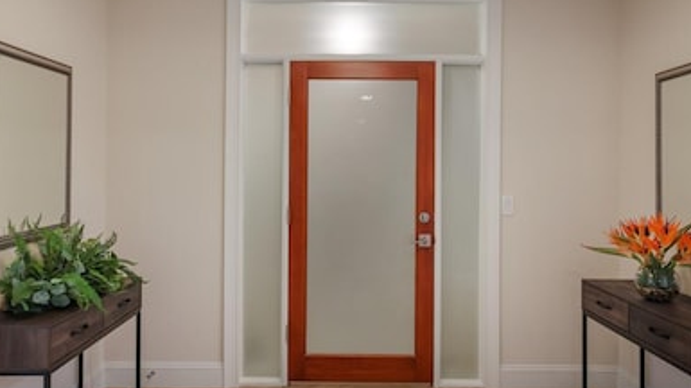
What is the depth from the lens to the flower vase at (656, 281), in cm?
269.5
